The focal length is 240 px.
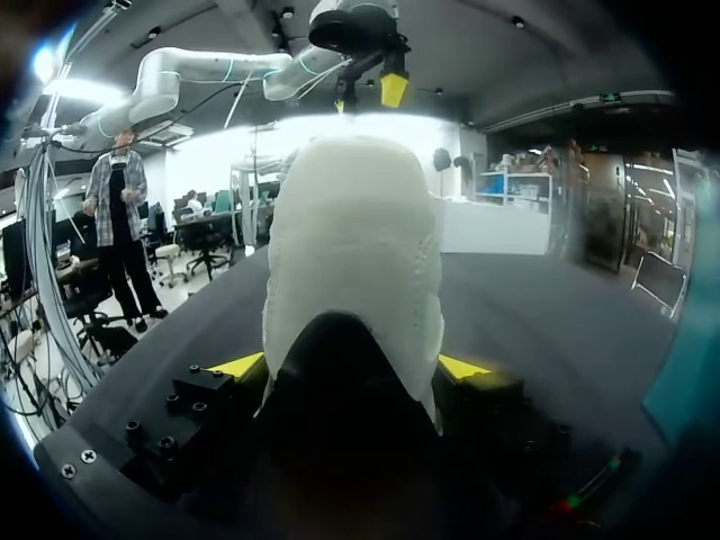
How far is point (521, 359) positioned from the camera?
13.2 cm

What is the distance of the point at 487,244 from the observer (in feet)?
1.379

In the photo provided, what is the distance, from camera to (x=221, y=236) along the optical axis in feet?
7.362

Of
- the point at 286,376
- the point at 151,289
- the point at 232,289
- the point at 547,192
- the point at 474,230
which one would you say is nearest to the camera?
the point at 286,376

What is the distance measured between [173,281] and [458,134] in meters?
5.757

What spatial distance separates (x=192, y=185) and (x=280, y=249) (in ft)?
17.490

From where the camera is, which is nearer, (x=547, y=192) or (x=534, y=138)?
(x=547, y=192)

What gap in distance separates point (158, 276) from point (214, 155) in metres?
2.651

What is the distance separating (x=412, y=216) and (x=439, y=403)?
75mm

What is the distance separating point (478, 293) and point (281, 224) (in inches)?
9.57

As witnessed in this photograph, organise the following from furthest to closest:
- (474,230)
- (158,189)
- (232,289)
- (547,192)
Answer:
1. (158,189)
2. (547,192)
3. (474,230)
4. (232,289)

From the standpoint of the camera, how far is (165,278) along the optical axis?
2.404 metres

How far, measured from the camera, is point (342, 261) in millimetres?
67

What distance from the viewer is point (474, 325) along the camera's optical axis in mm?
183

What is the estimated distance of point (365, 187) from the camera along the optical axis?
68mm

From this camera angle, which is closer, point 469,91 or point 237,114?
point 469,91

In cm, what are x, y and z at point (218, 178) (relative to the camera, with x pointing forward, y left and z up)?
(395.3, 268.3, 189.6)

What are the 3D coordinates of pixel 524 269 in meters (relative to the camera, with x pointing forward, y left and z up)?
(0.328, -0.293, 0.006)

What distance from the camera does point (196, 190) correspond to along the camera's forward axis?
391.4cm

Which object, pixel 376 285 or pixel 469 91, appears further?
pixel 469 91

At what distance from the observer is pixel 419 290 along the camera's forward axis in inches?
2.86

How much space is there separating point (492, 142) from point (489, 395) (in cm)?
577.4

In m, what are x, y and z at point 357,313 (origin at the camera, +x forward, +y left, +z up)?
(0.067, -0.001, -0.011)
